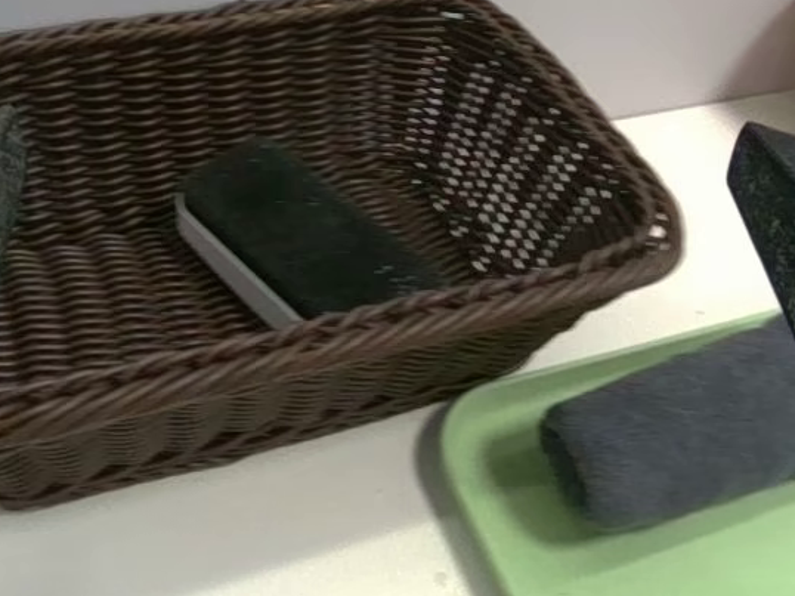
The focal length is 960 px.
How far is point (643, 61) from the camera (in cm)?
53.9
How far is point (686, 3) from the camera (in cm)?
52.2
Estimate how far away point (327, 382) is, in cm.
33.4
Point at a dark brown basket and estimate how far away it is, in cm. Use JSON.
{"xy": [142, 383], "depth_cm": 27.9}
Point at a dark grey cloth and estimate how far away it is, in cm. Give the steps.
Position in the image: (699, 431)
Opposite edges: (660, 364), (713, 504)
Apparent size = √((713 - 660)² + (504 - 364)²) = 150 px
Physical size ≈ 5.0 cm
Distance = focal length × physical size / apparent size = 960 × 5.0 / 150 = 32.0 cm
